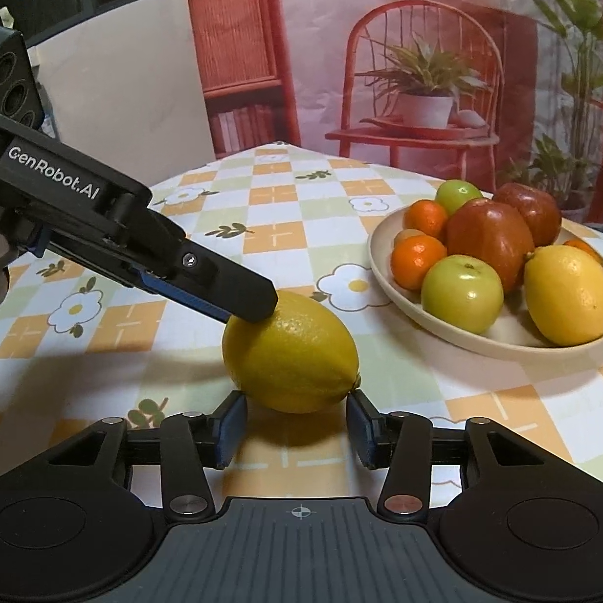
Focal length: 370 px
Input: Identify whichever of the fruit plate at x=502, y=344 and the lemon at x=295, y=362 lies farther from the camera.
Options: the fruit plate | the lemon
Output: the fruit plate
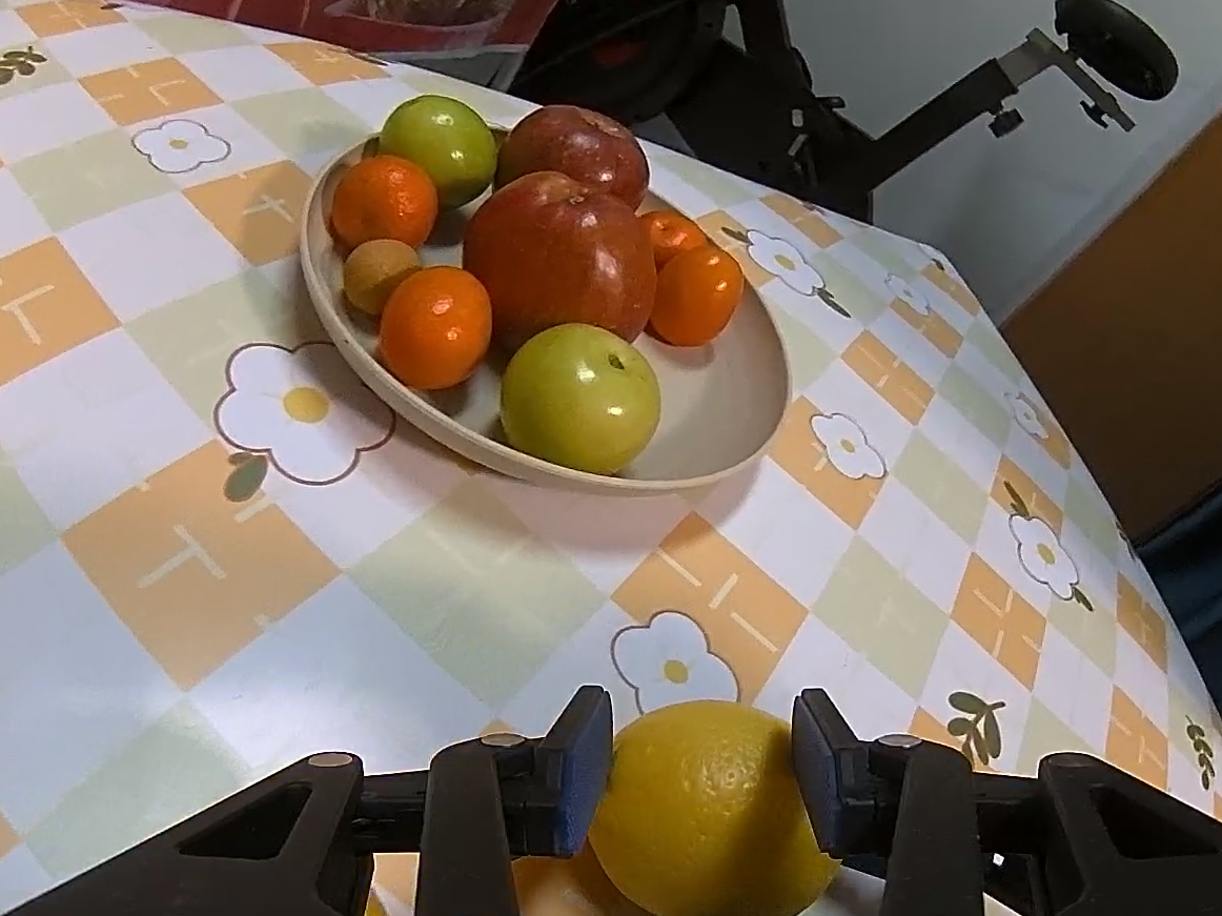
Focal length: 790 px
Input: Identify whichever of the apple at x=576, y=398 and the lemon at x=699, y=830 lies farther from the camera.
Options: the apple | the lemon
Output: the apple
